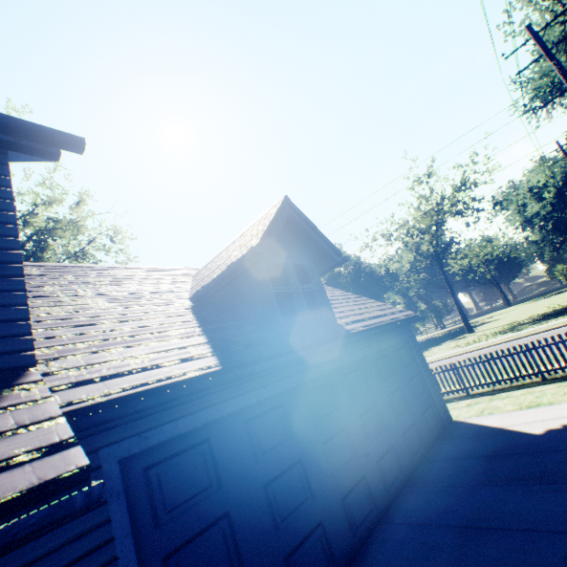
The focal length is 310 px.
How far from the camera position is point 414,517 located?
5.29m

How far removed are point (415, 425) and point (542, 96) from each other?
4218 cm

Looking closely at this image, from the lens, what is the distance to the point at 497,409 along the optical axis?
9008mm

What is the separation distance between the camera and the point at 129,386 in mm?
3487

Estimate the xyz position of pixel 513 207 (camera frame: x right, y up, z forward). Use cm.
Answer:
(5332, 1753, 7042)

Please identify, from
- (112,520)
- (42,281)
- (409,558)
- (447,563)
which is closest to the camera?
(112,520)

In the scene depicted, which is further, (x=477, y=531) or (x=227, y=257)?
(x=227, y=257)

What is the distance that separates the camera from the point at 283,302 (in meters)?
6.83

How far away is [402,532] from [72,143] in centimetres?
774

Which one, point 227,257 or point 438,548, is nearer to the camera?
point 438,548

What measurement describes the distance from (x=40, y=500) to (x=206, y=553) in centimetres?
240

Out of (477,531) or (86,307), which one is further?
(86,307)

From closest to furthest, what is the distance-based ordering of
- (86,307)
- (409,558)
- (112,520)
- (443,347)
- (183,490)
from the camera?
(112,520)
(183,490)
(409,558)
(86,307)
(443,347)

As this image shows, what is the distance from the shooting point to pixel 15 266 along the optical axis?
3403 millimetres

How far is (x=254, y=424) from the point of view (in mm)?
4627

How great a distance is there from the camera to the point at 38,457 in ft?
6.84

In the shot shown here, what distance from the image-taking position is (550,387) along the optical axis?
9248mm

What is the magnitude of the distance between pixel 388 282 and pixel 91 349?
68.7m

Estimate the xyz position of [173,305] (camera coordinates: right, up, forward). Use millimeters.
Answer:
(-2402, -496, 6733)

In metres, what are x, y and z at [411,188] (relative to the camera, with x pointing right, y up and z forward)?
(14.93, 10.93, 35.67)

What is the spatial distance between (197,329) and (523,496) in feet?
20.0

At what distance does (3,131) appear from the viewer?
3.65 meters

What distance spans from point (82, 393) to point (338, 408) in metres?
4.55
